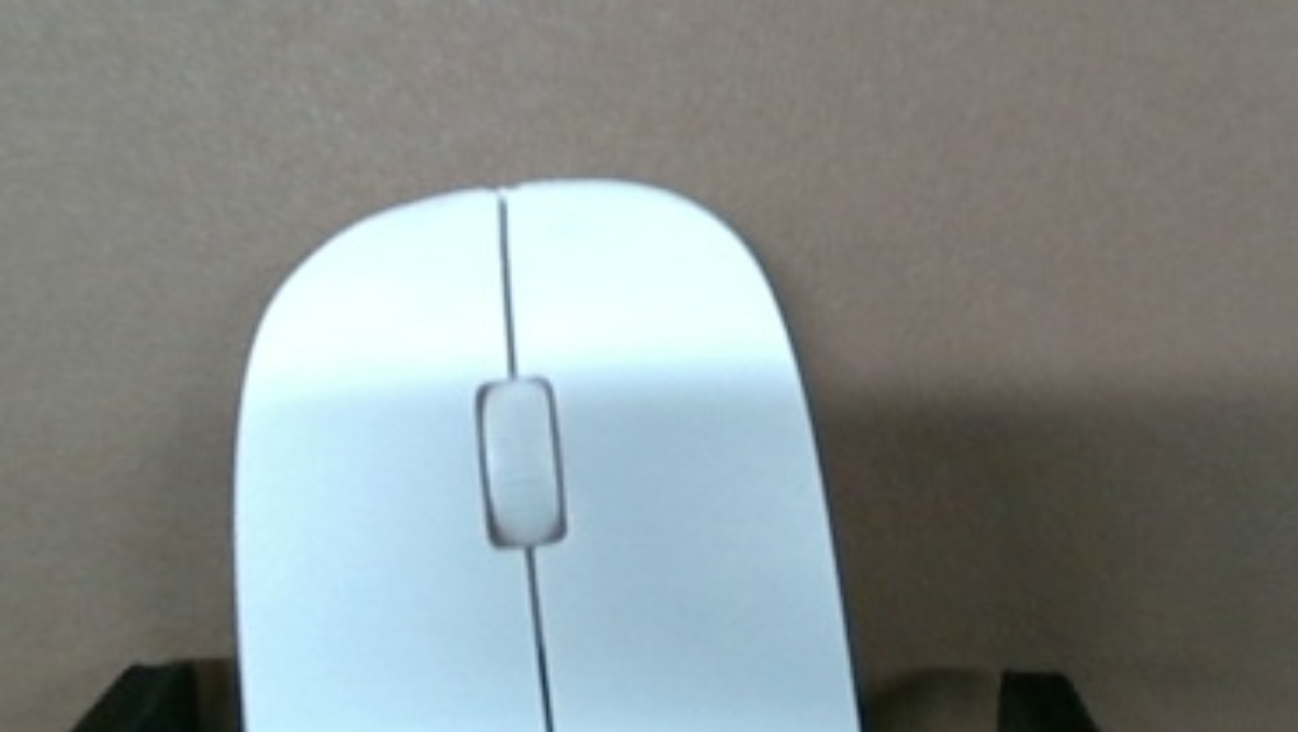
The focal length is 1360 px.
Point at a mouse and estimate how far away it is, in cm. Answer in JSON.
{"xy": [554, 726], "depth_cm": 12.8}
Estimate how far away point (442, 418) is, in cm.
13.2
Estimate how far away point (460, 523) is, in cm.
13.0
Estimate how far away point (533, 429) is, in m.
0.132
